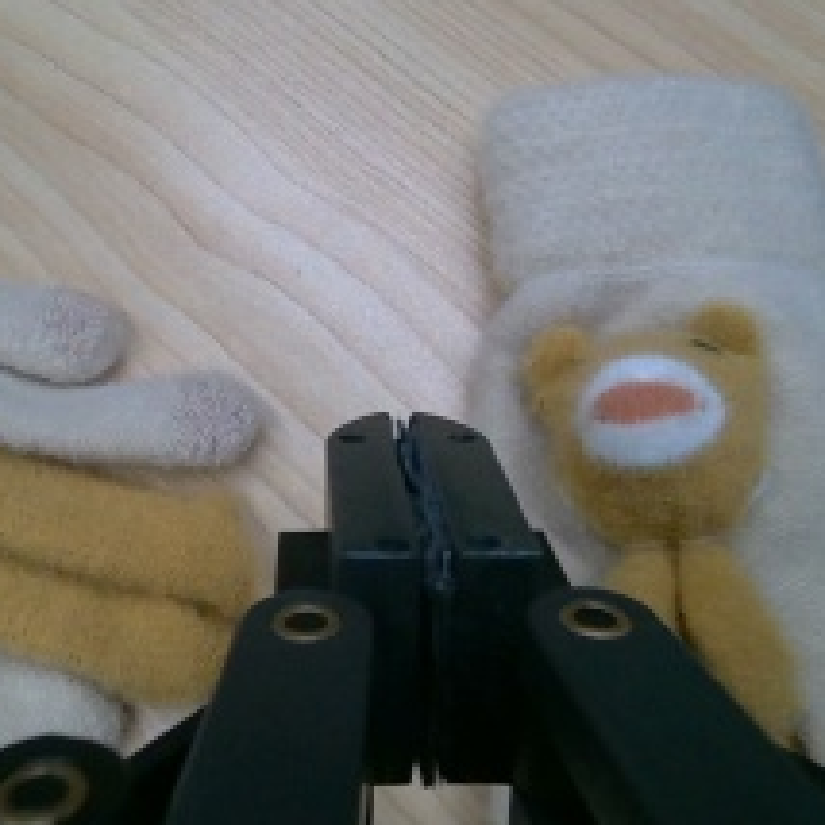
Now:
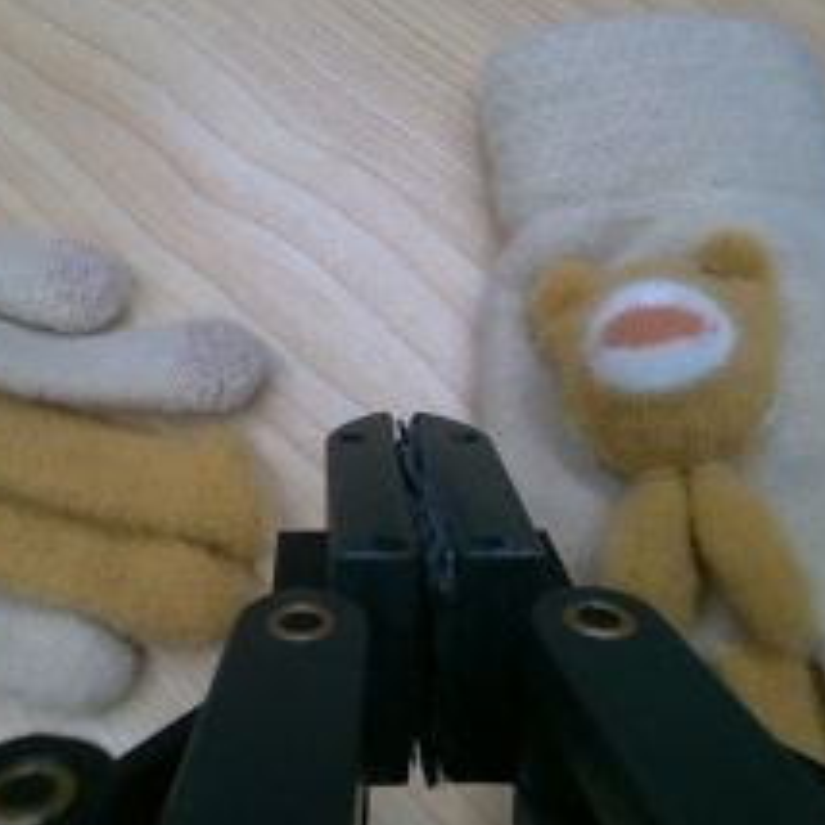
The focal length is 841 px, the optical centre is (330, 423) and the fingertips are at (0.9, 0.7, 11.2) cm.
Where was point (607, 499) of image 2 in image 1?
[594, 567]
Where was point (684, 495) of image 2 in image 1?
[671, 569]
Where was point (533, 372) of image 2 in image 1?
[525, 436]
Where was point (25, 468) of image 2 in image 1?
[17, 523]
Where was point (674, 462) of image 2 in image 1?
[662, 536]
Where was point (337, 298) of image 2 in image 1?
[332, 353]
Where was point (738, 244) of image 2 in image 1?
[730, 317]
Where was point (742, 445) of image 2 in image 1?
[729, 521]
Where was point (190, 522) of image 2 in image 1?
[181, 582]
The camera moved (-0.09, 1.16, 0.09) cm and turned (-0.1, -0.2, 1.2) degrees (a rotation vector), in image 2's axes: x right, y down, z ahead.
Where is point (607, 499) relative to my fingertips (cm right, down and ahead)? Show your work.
Match in image 1: (594, 567)
Lens distortion: small
With the camera's turn undone = (594, 567) rotated by (0.1, 0.2, -1.2) degrees = (600, 560)
Disparity in y = 560 - 499 = 61 px
Pixels from centre = 560 - 423 = 137 px
Depth = (focal length · move down - pixels from centre · move ahead) / disparity = (841 · 1.16 - 137 · 0.09) / 61 = (975.56 - 12.33) / 61 = 963.23 / 61 = 15.8 cm
Right of the camera = (x - centre x) · depth / focal length = (607 - 330) · 15.8 / 841 = 5.2 cm
Down from the camera = (y - centre y) · depth / focal length = (499 - 423) · 15.8 / 841 = 1.4 cm
Offset = (right, down, depth) - fingertips = (5.2, 1.4, 15.8) - (0.9, 0.7, 11.2) = (4.3, 0.7, 4.6) cm
Between the fingers? no
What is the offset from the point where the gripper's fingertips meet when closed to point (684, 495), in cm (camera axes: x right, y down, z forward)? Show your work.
Match in image 1: (671, 569)
Lens distortion: small
With the camera's turn undone = (671, 569) rotated by (0.1, 0.2, -1.2) degrees = (677, 560)
Disparity in y = 560 - 495 = 65 px
Pixels from centre = 560 - 423 = 137 px
Depth = (focal length · move down - pixels from centre · move ahead) / disparity = (841 · 1.16 - 137 · 0.09) / 65 = (975.56 - 12.33) / 65 = 963.23 / 65 = 14.8 cm
Right of the camera = (x - centre x) · depth / focal length = (684 - 330) · 14.8 / 841 = 6.2 cm
Down from the camera = (y - centre y) · depth / focal length = (495 - 423) · 14.8 / 841 = 1.3 cm
Offset = (right, down, depth) - fingertips = (6.2, 1.3, 14.8) - (0.9, 0.7, 11.2) = (5.3, 0.6, 3.6) cm
Between the fingers? no
